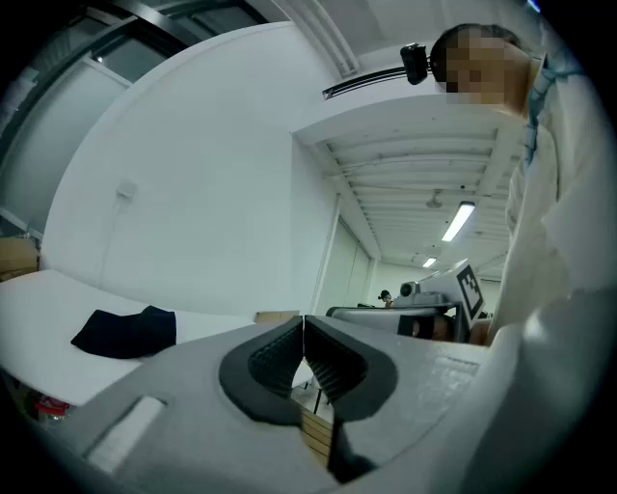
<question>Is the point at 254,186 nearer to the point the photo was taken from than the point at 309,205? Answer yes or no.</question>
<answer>Yes.</answer>
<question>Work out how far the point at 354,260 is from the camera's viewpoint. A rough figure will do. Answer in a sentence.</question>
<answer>From the viewpoint of this photo, the point at 354,260 is 3.4 meters away.</answer>
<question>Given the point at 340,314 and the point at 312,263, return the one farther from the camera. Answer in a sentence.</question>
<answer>Measured from the camera, the farther of the point at 340,314 and the point at 312,263 is the point at 312,263.</answer>
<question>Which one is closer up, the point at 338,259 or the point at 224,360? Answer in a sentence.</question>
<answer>Between the point at 338,259 and the point at 224,360, the lens is nearest to the point at 224,360.</answer>
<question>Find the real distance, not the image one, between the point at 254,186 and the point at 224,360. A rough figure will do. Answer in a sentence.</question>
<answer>The segment joining the point at 254,186 and the point at 224,360 has a length of 1.2 meters.</answer>
